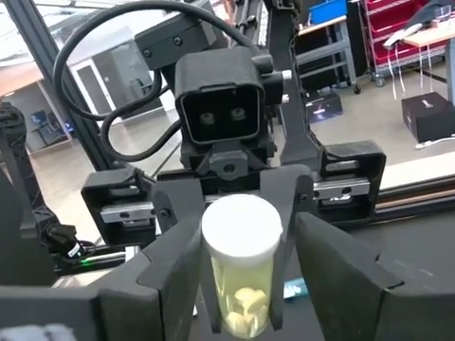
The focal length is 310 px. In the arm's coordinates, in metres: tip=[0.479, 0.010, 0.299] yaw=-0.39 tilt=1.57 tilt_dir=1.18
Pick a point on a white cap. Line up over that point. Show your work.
White cap: at (241, 224)
Where the gripper would land: (271, 288)
Error right in the picture ≈ -0.001 m
Error up in the picture ≈ -0.005 m (measured in the arm's xy plane; from this camera angle, the point appears above the landing spot)
Picture right, in the arm's axes = (cos(yaw), sin(yaw)) = (cos(-0.39), sin(-0.39)) = (0.925, -0.380)
Picture up, in the arm's axes = (-sin(yaw), cos(yaw)) = (0.380, 0.925)
Move = error right × picture right + error up × picture up = -0.001 × (0.925, -0.380) + (-0.005) × (0.380, 0.925) = (-0.003, -0.004) m
Target = tip + move = (0.479, 0.010) + (-0.003, -0.004) = (0.476, 0.006) m
Distance to move = √((-0.003)² + (-0.004)²) = 0.005 m
Lined up to begin with (within 0.02 m)? 0.005 < 0.02, so yes
